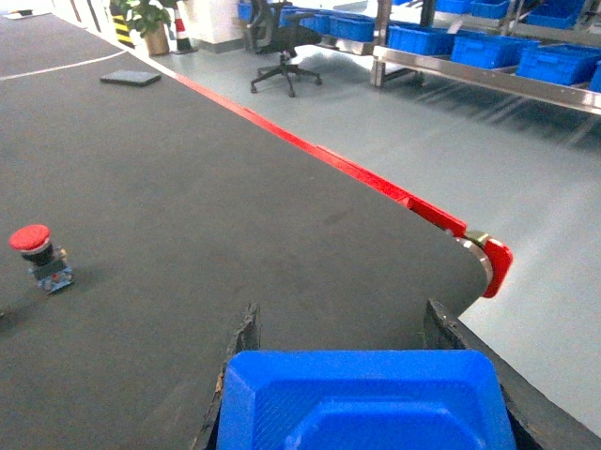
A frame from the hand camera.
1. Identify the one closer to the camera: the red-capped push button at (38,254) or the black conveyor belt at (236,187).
red-capped push button
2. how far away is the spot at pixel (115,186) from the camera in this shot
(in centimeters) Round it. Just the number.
65
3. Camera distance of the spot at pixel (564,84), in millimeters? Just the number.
2219
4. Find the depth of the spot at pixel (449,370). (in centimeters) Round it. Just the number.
7
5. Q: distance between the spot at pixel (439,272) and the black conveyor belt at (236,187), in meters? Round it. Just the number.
0.35
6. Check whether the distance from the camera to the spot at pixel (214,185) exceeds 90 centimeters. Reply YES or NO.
NO
